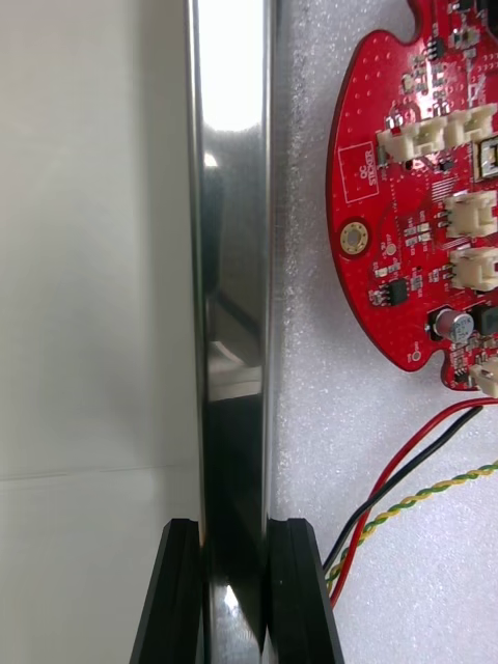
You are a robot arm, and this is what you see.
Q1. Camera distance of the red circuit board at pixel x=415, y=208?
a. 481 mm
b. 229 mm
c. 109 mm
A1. c. 109 mm

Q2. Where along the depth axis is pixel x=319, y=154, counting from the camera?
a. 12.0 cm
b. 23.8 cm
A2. a. 12.0 cm

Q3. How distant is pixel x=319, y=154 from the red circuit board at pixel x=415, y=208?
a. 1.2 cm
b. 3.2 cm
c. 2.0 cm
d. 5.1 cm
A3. b. 3.2 cm

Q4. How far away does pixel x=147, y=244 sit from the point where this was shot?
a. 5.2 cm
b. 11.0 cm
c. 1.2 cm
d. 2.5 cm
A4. b. 11.0 cm

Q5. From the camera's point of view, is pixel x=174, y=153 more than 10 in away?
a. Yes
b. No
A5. b. No

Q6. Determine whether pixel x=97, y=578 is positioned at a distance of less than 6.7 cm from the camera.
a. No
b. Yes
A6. a. No

